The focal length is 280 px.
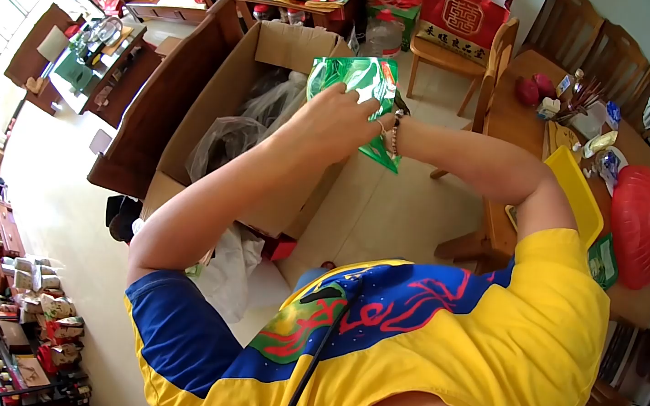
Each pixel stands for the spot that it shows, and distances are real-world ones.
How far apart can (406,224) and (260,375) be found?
1.339 metres

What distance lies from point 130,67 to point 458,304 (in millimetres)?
2497

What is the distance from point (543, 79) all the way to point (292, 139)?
95.7 cm

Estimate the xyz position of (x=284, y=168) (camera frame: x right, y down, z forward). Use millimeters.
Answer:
(-41, -36, 282)

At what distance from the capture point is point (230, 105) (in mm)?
977

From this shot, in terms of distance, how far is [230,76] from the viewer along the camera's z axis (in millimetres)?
870

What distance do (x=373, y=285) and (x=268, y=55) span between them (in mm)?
889

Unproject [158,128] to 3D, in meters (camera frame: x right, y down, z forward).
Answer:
(-0.543, -0.237, 0.770)

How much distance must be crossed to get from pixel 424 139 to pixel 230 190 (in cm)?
24.2

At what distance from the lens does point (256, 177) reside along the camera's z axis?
0.277 metres

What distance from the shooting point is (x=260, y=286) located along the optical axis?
114.2 cm

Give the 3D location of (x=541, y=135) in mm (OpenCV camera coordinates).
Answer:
(753, -211, 729)

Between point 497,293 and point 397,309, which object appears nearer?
point 497,293

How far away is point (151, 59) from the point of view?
5.495 ft

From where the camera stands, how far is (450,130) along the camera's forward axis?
32.3cm

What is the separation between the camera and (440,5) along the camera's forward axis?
95.5 cm

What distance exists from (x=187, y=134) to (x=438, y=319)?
0.844 metres

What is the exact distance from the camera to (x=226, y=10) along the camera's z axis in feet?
2.406

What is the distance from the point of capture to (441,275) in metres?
0.364
